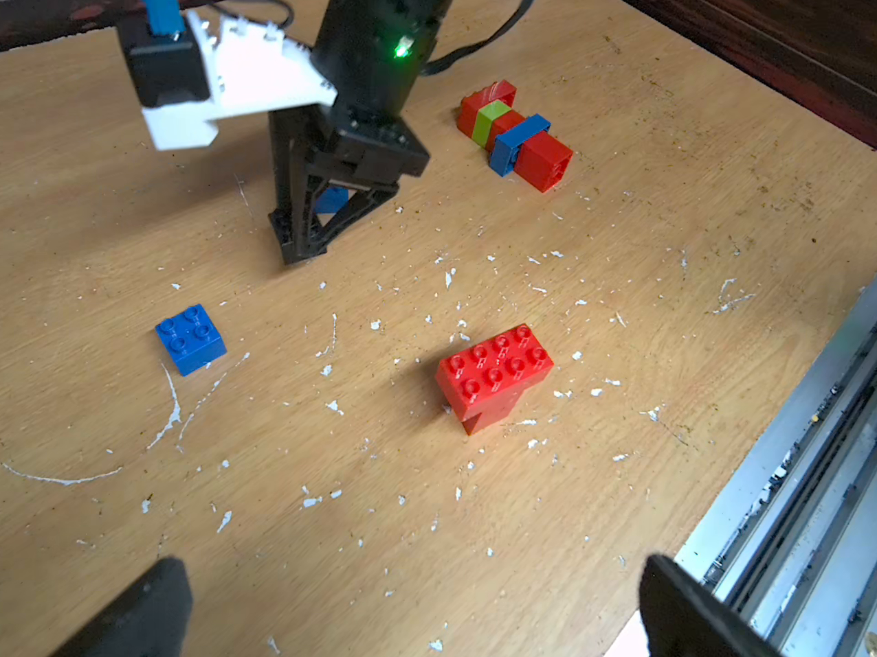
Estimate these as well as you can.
Relative to the gripper, the red oblong brick is on the right.
In the gripper's forward direction, the gap from the tips to the red oblong brick measures 16.7 centimeters.
